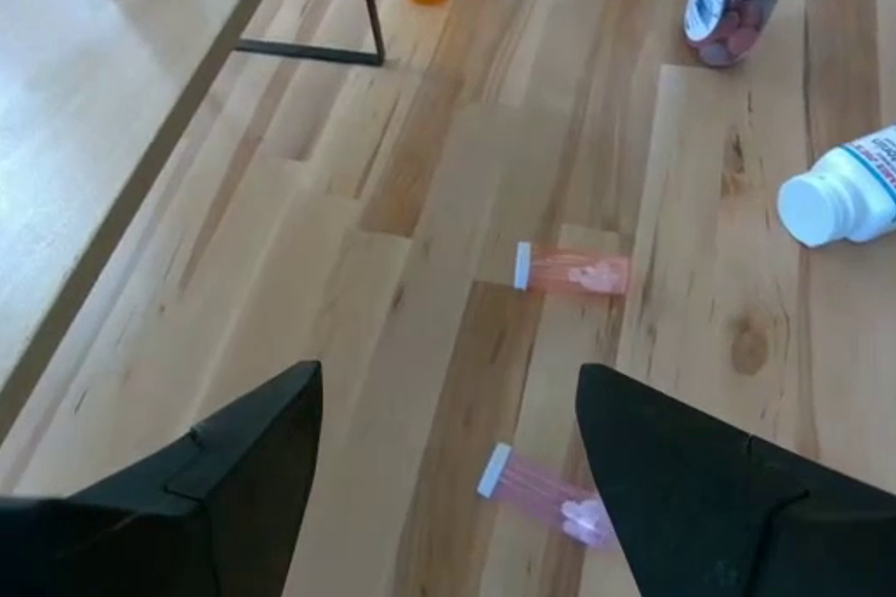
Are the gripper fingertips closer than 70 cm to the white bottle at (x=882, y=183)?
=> yep
